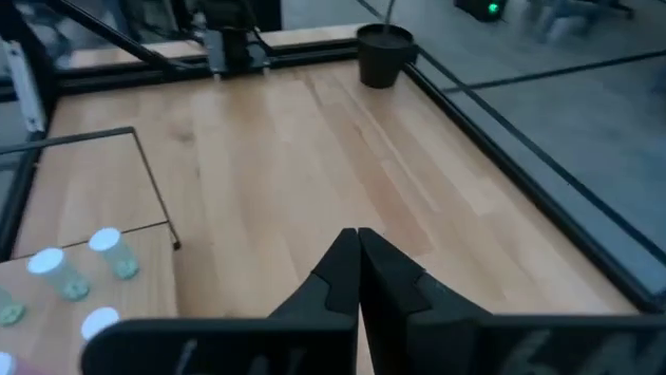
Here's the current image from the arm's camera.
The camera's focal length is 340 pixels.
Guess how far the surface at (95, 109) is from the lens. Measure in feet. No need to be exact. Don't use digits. Two feet
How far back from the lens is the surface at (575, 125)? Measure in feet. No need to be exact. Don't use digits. Seven feet
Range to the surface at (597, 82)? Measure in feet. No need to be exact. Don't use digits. Eight feet
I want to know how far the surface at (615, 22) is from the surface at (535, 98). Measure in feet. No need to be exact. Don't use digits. Six feet
